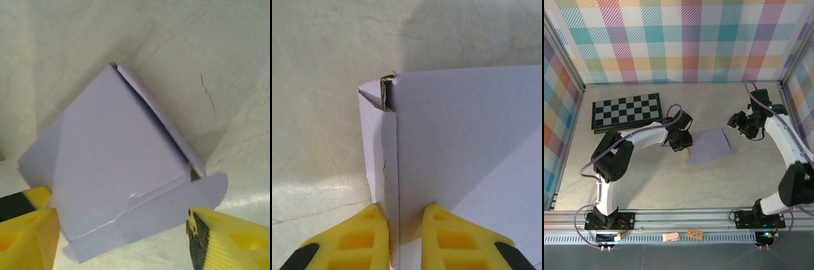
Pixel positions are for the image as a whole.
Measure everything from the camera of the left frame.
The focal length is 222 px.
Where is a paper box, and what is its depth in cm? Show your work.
Pixel: (110, 158)
Opposite edges: (57, 118), (161, 232)
Apparent size = √((161 - 57)² + (232 - 118)²) = 154 px
Physical size ≈ 17.0 cm
Distance from the camera = focal length × physical size / apparent size = 222 × 17.0 / 154 = 24.5 cm
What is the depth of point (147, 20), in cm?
21.6
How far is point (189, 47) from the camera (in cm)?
20.6
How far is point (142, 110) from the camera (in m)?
0.210
